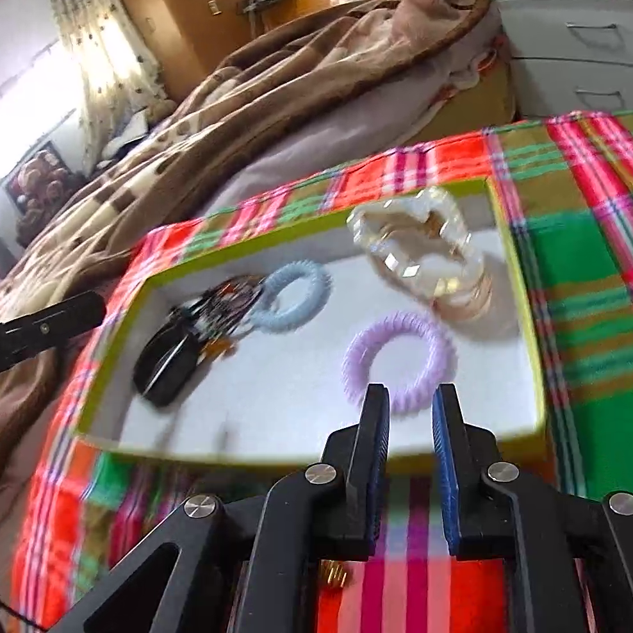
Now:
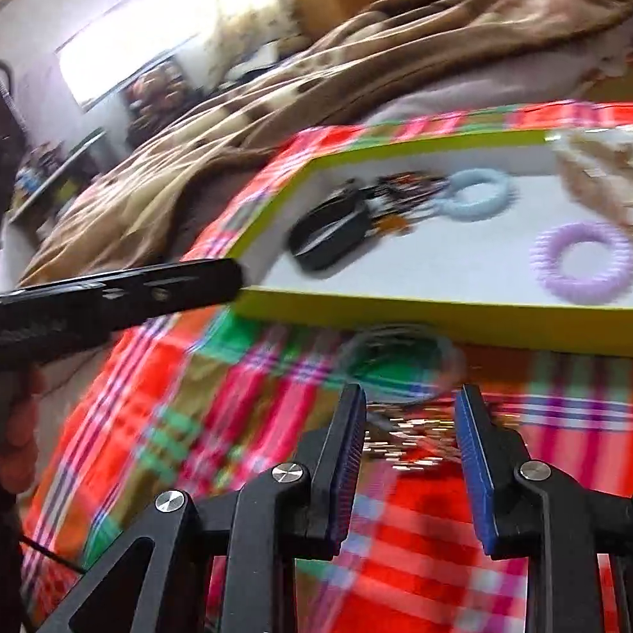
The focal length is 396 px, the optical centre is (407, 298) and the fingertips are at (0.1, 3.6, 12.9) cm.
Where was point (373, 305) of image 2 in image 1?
[193, 460]
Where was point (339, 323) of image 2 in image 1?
[181, 469]
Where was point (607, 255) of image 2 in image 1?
[421, 352]
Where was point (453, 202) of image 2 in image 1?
[269, 313]
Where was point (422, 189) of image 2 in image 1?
[242, 300]
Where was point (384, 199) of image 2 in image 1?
[208, 319]
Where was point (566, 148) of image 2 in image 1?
[363, 236]
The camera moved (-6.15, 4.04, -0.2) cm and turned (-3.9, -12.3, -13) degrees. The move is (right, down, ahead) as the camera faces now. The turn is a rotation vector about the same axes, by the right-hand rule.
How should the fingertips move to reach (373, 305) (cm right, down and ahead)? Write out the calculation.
In image 1: (193, 460)
Lens distortion: too large to triangulate
Depth by eye: about 17.5 cm
Right of the camera = (x - centre x) * depth / focal length = (373 - 407) * 17.5 / 396 = -1.5 cm
Down from the camera = (y - centre y) * depth / focal length = (305 - 298) * 17.5 / 396 = 0.3 cm
Offset = (right, down, depth) - fingertips = (-1.5, 0.3, 17.5) - (0.1, 3.6, 12.9) = (-1.6, -3.3, 4.6) cm
Between the fingers? no
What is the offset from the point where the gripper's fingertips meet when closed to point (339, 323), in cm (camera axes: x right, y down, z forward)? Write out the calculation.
In image 1: (181, 469)
Lens distortion: too large to triangulate
Depth by eye: about 19.9 cm
Right of the camera = (x - centre x) * depth / focal length = (339 - 407) * 19.9 / 396 = -3.4 cm
Down from the camera = (y - centre y) * depth / focal length = (323 - 298) * 19.9 / 396 = 1.3 cm
Offset = (right, down, depth) - fingertips = (-3.4, 1.3, 19.9) - (0.1, 3.6, 12.9) = (-3.5, -2.3, 7.0) cm
Between the fingers? no
